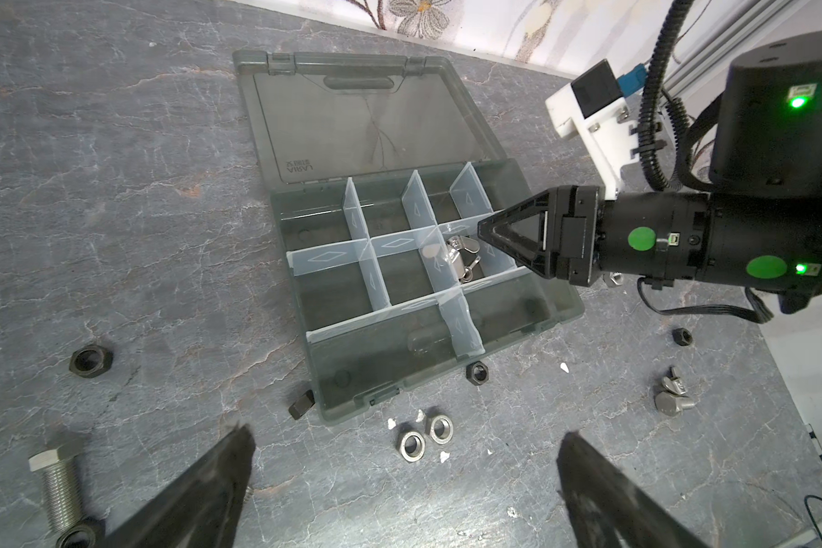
**Question:** In a 1x2 grid whose cells are indexed by decreasing x, which cell contains the black nut at (x=90, y=361), column 0 or column 1?
**Answer:** Column 1.

**Question:** Which side edge of the image, left or right, would the black nut at (x=90, y=361) reach first if pushed sideways along the shortest route out?
**Answer:** Left.

